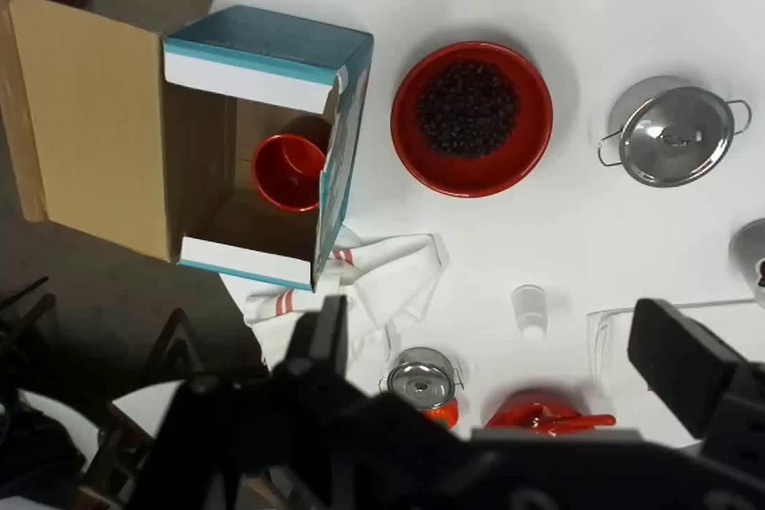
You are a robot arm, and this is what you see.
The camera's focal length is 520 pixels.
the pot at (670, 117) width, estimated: 115 mm.
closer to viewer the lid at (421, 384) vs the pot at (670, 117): The pot.
